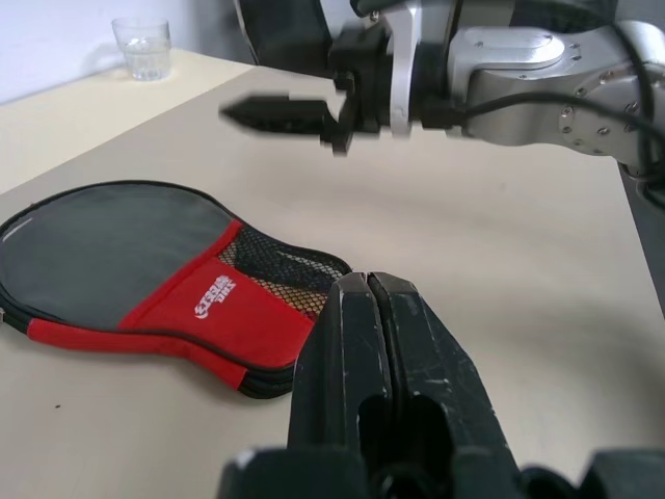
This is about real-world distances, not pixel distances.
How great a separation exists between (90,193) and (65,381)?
190 millimetres

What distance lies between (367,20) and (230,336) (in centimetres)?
20.5

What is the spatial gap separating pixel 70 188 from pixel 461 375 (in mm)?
428

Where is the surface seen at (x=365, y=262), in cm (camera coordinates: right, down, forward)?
(2.7, 0.8, 34.2)

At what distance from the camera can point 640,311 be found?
321 mm

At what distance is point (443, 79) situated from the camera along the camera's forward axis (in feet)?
0.753

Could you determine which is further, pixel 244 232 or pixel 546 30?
pixel 244 232

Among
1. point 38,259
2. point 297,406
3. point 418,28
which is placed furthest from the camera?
point 38,259

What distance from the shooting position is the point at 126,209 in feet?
1.167

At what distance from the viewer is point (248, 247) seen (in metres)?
0.320

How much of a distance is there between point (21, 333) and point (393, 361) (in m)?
0.298

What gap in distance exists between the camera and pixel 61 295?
0.896ft

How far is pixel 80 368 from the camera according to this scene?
25.2 cm

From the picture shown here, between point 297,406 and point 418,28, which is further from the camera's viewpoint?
point 418,28

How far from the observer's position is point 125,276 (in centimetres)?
29.1

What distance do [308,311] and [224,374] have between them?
0.066 meters

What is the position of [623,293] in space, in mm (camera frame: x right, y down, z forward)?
(241, 34, 335)

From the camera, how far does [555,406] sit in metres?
0.254

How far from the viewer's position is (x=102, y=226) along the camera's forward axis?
33.6 centimetres

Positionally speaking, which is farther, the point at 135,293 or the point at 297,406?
the point at 135,293

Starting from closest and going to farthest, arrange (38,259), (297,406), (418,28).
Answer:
(297,406) → (418,28) → (38,259)

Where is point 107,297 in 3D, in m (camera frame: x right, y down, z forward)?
(-0.151, 0.030, 0.273)

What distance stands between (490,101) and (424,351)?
200mm
